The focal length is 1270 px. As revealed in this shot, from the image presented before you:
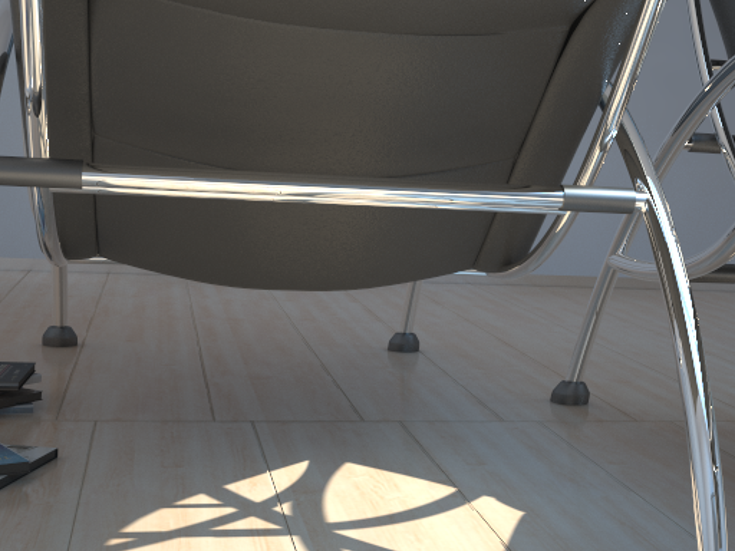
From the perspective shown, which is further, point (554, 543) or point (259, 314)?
point (259, 314)

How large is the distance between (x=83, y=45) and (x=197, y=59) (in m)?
0.13

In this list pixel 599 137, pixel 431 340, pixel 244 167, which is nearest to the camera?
pixel 599 137

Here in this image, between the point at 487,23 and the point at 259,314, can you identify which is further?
the point at 259,314

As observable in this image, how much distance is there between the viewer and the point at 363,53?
4.72ft

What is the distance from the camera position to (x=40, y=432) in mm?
2028

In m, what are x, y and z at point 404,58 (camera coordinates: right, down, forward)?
(0.04, -0.25, 1.45)

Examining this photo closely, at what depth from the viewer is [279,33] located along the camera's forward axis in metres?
1.41

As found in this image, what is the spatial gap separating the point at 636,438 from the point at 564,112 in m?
0.74

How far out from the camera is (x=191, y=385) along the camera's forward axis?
246cm

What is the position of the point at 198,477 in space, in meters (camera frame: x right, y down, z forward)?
(-0.23, 0.28, 1.79)

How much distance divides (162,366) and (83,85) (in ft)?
3.90

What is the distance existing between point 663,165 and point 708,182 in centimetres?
282

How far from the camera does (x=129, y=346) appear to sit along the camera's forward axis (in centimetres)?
288

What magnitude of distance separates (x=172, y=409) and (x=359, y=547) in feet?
2.63

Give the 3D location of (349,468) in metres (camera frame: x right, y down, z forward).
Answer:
(-0.02, 0.28, 1.87)

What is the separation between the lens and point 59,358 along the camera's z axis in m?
2.70

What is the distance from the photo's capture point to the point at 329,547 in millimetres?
1501

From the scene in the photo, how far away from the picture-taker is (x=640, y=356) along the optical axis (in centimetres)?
304

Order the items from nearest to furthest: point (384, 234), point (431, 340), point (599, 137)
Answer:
point (599, 137), point (384, 234), point (431, 340)

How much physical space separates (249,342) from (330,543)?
1520mm

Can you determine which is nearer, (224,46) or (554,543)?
(224,46)

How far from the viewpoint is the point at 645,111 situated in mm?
4619
